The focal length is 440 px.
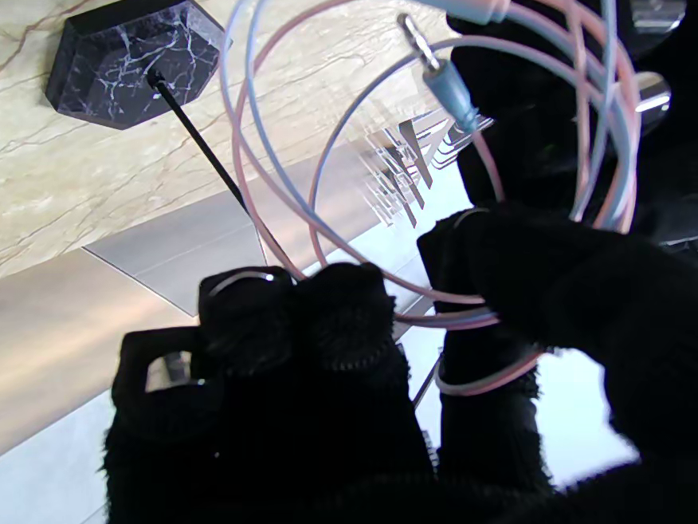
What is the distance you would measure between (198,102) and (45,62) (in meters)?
0.116

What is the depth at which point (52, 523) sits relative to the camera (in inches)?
14.52

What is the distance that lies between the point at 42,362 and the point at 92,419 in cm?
6.8

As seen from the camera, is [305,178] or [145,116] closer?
[145,116]

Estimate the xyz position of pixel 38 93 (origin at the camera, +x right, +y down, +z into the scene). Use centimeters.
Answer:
(-15.3, -8.3, 22.0)

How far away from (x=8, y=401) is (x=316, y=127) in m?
0.395

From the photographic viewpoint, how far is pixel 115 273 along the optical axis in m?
0.468

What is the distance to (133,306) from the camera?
1.539 feet

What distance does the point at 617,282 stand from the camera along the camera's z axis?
0.220ft

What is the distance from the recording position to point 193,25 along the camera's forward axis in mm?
223

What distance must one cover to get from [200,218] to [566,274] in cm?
52.1

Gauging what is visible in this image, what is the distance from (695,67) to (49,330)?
497mm

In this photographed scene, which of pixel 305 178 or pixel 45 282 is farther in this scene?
pixel 305 178

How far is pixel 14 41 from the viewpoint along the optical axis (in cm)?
18.6

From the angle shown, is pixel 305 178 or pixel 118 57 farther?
pixel 305 178

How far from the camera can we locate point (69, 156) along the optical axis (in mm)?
283

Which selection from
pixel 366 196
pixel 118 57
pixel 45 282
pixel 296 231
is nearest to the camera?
pixel 118 57

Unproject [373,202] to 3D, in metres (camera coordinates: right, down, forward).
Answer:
(0.045, -0.108, 0.786)

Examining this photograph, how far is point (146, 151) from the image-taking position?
333mm

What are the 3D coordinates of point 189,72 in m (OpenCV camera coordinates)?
(-0.090, -0.108, 0.251)

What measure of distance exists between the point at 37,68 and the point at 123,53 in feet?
0.125

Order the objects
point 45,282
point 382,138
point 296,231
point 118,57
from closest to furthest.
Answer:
point 118,57, point 45,282, point 296,231, point 382,138

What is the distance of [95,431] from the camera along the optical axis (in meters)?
0.409
